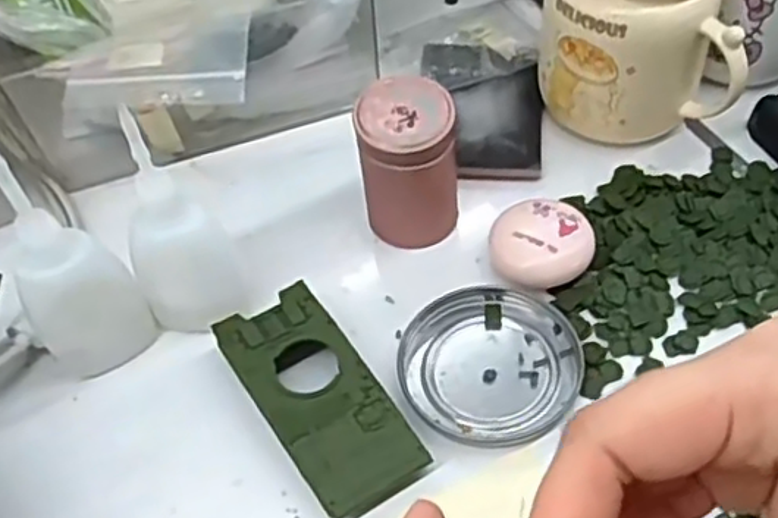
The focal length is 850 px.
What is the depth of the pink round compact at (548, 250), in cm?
40.3
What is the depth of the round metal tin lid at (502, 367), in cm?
37.9
